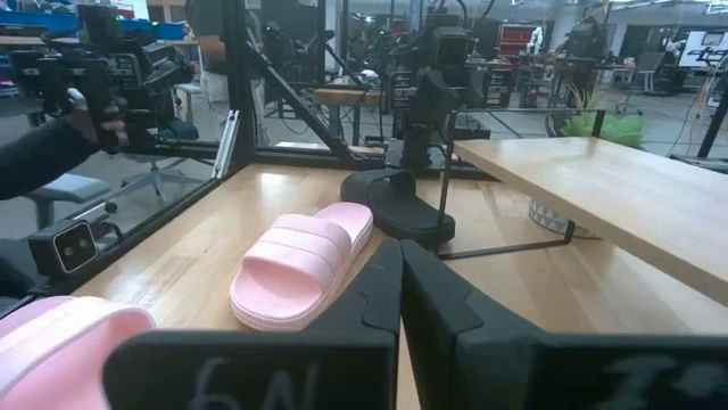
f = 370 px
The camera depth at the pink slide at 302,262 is 35 centimeters.
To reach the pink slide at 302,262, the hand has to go left.
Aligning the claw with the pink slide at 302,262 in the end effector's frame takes 7 centimeters to the left and 12 centimeters down.
